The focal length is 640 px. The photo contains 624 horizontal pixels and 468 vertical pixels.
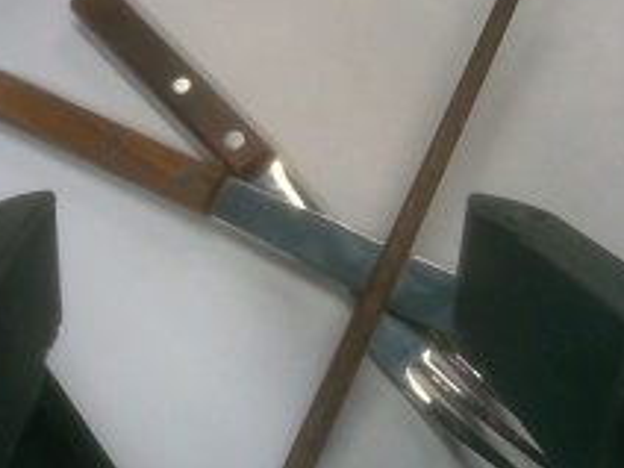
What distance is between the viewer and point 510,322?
9.3cm

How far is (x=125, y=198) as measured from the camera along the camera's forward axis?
19.0 centimetres

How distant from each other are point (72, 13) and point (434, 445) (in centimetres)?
18.3

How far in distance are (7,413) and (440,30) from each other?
16.9cm

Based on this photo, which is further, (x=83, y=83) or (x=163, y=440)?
(x=83, y=83)

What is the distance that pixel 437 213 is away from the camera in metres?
0.179

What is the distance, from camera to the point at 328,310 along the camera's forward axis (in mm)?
172

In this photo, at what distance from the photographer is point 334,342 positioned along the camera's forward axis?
0.556 ft

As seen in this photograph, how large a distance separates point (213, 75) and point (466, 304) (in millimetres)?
129

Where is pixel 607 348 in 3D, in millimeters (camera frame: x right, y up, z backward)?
(31, -12, -76)

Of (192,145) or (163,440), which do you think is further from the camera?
(192,145)

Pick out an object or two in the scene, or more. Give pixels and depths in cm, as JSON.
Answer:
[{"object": "knife", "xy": [166, 166], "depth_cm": 18.2}]

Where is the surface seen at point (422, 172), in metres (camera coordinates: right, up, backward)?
(0.029, 0.017, -0.182)

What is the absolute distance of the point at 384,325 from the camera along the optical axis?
0.167 m

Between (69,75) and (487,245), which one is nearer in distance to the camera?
(487,245)

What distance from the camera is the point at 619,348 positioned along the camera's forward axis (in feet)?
0.246

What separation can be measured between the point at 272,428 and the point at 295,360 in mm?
18

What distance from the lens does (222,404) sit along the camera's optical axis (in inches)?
6.54
